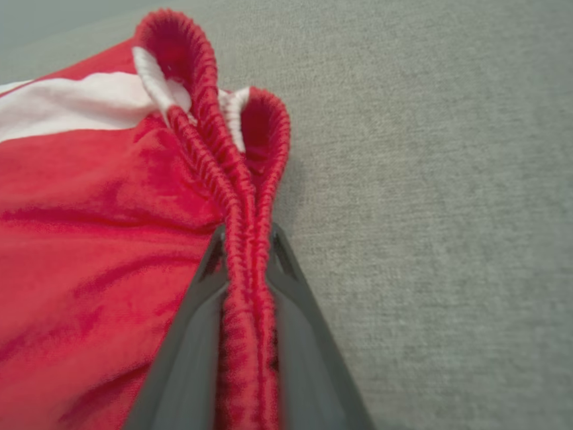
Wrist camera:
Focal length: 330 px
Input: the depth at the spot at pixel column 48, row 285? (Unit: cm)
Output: 9.0cm
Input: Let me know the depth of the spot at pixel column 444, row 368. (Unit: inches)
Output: 3.3in
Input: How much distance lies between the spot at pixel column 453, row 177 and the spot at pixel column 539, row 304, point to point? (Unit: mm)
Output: 42mm
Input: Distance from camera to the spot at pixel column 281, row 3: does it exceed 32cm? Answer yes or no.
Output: no
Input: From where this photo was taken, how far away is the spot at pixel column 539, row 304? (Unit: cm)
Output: 9.0cm
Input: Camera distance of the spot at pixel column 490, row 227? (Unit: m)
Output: 0.101m
